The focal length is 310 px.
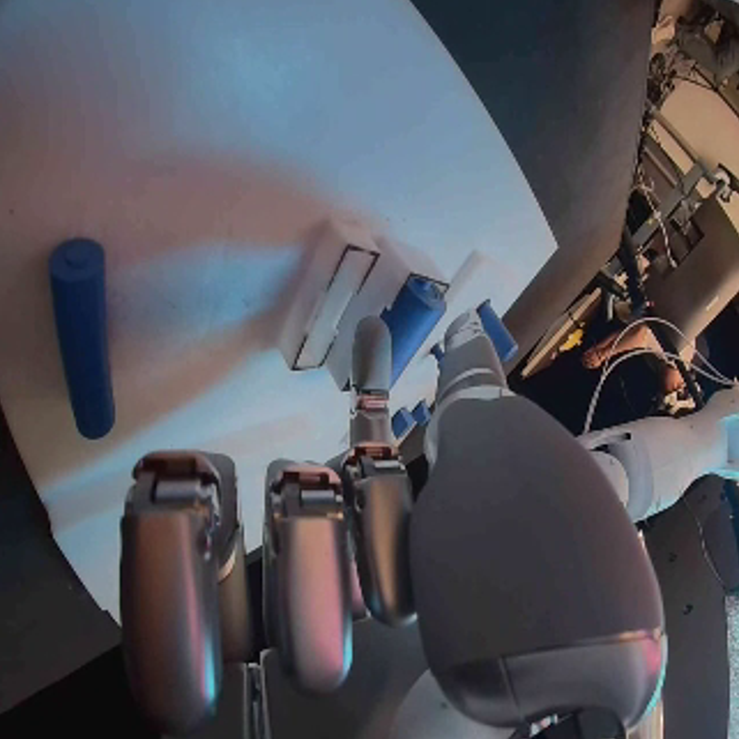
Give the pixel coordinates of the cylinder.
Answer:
[81, 332]

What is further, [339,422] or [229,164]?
[339,422]

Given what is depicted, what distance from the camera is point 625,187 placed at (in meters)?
0.289

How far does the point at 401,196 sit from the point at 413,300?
37 mm

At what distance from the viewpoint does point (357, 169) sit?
10.5cm

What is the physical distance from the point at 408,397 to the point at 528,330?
306 millimetres

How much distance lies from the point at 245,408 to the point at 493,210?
0.168 m

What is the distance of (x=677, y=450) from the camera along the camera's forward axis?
28.4 cm

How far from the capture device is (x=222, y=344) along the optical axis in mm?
119

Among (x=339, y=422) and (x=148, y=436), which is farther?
(x=339, y=422)

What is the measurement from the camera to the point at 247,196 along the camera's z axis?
88mm

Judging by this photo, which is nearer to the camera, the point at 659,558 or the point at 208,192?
the point at 208,192

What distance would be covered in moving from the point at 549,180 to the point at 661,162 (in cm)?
176.6

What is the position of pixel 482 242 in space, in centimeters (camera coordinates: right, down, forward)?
(7.2, -6.9, 19.3)

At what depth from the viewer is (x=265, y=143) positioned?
80 mm

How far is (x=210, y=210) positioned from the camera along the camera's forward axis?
0.273 ft

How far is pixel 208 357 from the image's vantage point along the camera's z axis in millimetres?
119

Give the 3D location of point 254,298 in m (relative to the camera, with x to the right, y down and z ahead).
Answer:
(-0.044, -0.023, 0.116)
